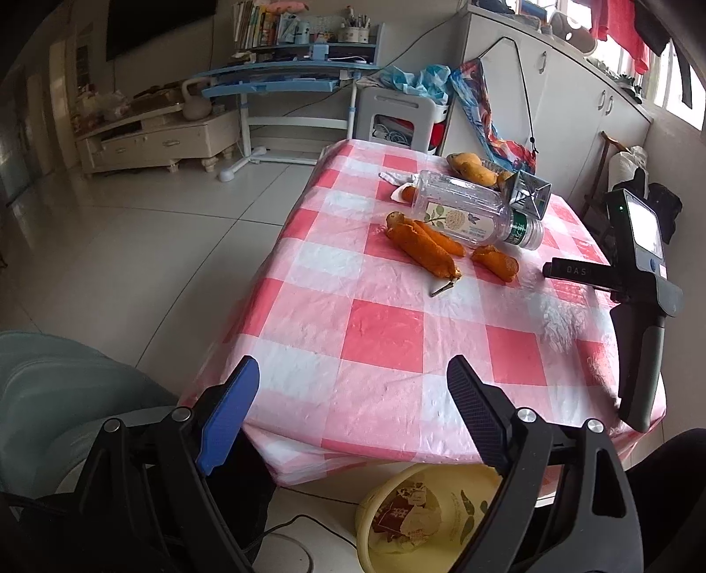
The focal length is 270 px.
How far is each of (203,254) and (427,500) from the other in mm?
940

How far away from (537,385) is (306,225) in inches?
10.06

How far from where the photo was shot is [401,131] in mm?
1061

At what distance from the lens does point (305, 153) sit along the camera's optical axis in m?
1.424

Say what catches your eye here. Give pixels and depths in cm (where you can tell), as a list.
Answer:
- basin (424,520)
- table (380,335): 18.7 cm

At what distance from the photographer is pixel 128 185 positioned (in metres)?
1.183

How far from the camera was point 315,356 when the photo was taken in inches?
6.69

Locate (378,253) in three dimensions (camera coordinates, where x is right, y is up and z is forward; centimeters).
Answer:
(2.5, 3.1, 24.8)

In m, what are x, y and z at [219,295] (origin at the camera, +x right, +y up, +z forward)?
(-0.382, -0.026, 0.725)

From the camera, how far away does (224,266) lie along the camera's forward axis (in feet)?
2.637

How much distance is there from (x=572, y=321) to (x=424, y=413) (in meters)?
0.204

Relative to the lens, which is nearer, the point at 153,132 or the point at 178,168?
the point at 153,132

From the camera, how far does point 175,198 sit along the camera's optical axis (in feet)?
3.499

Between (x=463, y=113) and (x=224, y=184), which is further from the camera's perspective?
(x=224, y=184)

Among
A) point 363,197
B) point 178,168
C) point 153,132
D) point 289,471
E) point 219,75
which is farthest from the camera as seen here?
point 178,168

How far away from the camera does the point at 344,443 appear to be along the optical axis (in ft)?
0.448

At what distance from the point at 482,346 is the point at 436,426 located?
0.077 meters

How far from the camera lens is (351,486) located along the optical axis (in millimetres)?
432
